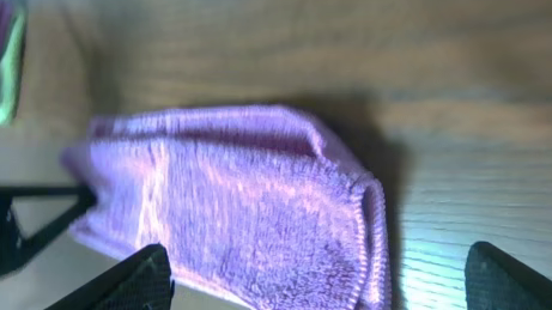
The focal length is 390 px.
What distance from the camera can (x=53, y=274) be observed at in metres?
0.44

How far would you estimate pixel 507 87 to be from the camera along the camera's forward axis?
136 millimetres

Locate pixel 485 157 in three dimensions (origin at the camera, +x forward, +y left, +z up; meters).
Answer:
(0.143, -0.081, -0.001)

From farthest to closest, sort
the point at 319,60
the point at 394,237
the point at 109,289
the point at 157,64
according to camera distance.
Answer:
the point at 157,64 > the point at 319,60 > the point at 394,237 > the point at 109,289

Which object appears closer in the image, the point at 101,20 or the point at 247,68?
the point at 247,68

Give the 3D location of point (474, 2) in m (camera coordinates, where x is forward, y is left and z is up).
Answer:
(0.142, -0.078, 0.059)

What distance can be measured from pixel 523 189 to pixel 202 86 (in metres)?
0.19

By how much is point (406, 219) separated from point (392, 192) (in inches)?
0.52

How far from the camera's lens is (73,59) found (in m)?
0.39

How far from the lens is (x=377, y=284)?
0.17m

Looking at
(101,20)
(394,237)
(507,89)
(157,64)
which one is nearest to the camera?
(507,89)

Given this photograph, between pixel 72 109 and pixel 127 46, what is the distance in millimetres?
114

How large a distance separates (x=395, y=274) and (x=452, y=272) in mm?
26

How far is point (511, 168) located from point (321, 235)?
0.09 meters

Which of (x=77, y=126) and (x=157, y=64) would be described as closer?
(x=157, y=64)

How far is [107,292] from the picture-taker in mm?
74

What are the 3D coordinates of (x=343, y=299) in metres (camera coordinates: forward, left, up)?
(0.181, -0.031, -0.067)

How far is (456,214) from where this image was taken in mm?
152

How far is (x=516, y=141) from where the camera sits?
0.14 m

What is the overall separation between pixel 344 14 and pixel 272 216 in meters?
0.11

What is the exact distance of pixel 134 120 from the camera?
0.31 m

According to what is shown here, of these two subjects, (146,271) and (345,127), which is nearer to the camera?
(146,271)

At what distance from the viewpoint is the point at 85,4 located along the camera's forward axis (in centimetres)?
36.5
